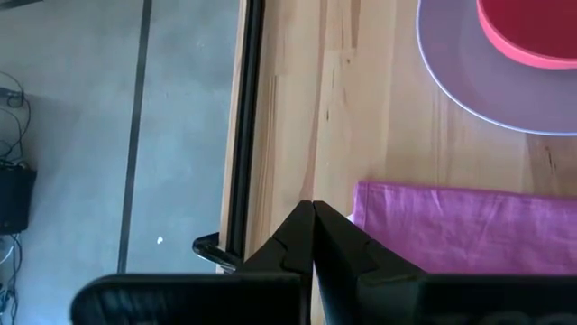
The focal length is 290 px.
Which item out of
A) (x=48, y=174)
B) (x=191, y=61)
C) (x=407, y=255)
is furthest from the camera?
(x=48, y=174)

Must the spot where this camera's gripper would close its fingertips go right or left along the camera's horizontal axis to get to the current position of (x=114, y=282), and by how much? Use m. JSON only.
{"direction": "left", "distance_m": 0.030}

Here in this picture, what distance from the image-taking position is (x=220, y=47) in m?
1.53

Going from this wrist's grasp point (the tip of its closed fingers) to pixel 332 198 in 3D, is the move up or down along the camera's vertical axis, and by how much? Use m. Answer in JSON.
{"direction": "down", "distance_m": 0.023}

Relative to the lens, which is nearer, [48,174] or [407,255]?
[407,255]

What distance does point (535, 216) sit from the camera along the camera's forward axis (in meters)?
0.28

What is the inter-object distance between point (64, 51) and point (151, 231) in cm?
152.7

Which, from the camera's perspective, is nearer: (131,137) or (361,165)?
(361,165)

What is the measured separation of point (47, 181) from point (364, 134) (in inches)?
100.00

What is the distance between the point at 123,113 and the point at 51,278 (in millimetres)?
1299

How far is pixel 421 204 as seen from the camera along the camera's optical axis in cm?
32.2

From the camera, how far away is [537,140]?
29.3cm

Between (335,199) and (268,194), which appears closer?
(335,199)

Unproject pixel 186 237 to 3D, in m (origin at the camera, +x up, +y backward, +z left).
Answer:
(-0.388, -1.553, 0.558)

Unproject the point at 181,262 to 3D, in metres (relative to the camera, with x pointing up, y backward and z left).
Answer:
(-0.520, -1.558, 0.585)

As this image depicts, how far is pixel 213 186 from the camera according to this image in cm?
149.5

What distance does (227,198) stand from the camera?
42.3 centimetres

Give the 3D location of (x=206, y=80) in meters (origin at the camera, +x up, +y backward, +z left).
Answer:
(0.449, -1.554, 0.447)

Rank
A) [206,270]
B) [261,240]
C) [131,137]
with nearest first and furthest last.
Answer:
[261,240] < [206,270] < [131,137]

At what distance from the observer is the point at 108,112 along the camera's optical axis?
1.87 metres

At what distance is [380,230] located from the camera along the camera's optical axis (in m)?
0.34

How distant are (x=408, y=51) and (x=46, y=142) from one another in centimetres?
262.8

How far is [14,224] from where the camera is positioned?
2.07m

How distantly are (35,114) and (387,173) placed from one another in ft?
9.14

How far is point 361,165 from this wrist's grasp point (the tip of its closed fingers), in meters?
0.27

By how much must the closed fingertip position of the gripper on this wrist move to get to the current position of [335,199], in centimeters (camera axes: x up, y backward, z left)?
(-2.4, -26.3, -4.7)

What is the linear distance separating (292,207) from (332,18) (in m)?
0.26
